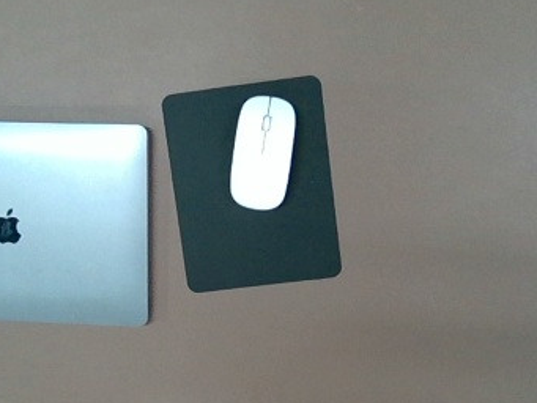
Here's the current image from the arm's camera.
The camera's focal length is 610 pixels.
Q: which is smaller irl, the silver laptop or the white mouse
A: The white mouse.
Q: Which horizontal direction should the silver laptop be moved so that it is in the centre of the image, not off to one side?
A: Right.
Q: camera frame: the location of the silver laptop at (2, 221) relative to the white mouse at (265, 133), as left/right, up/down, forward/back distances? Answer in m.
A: Left: 0.278 meters, then down: 0.086 meters, then forward: 0.037 meters.
